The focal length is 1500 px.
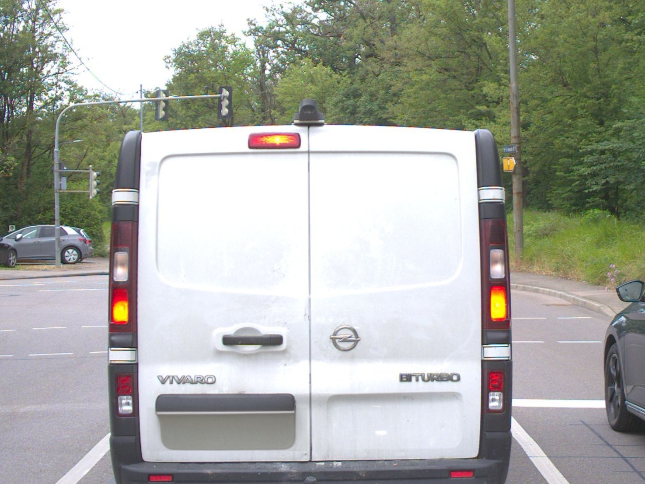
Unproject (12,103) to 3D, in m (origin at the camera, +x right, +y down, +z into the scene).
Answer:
(-13.88, -6.12, 67.35)

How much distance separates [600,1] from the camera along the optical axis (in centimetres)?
4455

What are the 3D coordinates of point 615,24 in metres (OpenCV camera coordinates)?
(8.51, -6.26, 43.34)

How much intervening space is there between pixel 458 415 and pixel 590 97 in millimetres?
38364

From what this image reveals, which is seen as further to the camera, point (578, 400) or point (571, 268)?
point (571, 268)

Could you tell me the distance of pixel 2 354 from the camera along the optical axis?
17.7 m

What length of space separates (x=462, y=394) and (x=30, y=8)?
6557 cm

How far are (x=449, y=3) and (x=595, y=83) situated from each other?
965 inches

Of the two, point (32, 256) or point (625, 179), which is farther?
point (32, 256)

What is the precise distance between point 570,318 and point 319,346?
1607cm

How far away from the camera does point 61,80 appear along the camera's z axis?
233ft

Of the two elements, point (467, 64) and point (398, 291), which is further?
point (467, 64)

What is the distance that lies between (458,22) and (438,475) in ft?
207

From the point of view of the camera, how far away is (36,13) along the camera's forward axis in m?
69.6

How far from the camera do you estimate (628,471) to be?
30.0 feet

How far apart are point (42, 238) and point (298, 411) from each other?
52.5m

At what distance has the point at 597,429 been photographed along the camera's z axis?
10.9 meters

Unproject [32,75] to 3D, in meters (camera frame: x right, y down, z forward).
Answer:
(-13.05, -7.41, 67.64)

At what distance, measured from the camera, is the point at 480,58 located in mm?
74165

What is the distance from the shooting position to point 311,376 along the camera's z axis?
21.5 feet

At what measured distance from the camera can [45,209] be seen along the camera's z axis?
68949 mm

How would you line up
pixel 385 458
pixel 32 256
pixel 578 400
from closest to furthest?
pixel 385 458, pixel 578 400, pixel 32 256

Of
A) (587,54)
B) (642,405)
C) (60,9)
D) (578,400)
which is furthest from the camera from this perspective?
(60,9)
